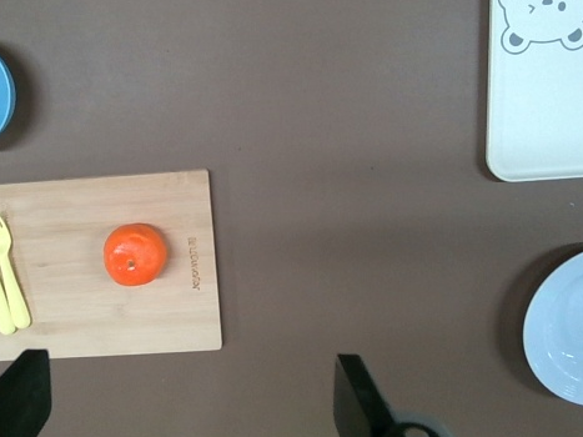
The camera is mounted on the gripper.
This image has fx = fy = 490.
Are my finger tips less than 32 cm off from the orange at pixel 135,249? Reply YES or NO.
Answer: NO.
